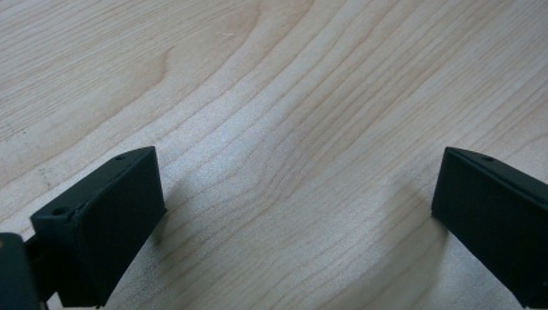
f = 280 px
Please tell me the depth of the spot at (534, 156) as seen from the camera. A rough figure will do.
Roughly 10 centimeters from the viewpoint.

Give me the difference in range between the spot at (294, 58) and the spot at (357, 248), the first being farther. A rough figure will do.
The spot at (294, 58) sits 3 centimeters further back.

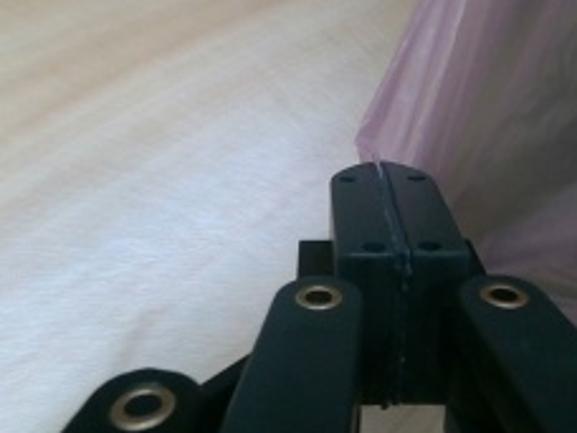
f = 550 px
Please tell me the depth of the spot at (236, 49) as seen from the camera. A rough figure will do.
Roughly 15 centimeters from the viewpoint.

